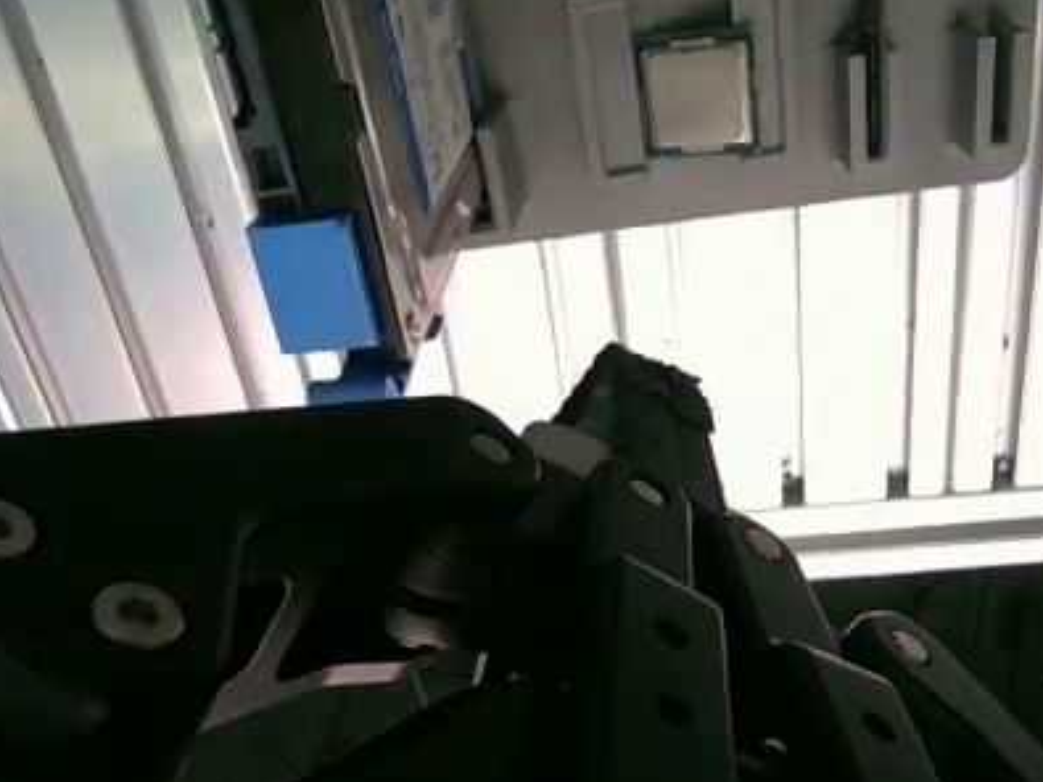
The small chip is approximately 0.032 m in width.
